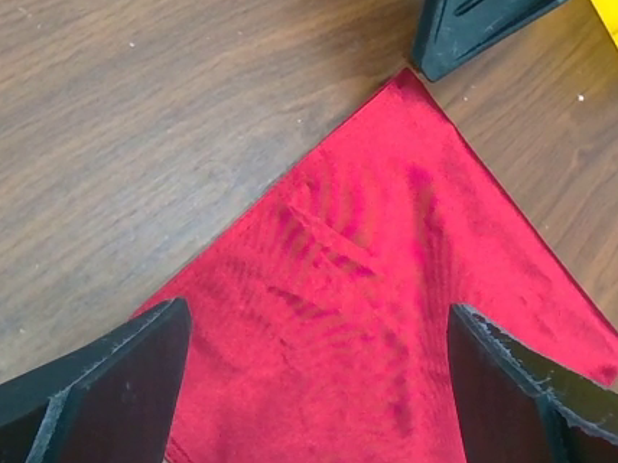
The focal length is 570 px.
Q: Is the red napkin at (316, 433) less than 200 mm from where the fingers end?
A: yes
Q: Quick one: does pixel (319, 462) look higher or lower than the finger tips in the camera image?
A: lower
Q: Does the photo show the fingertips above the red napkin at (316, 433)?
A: yes
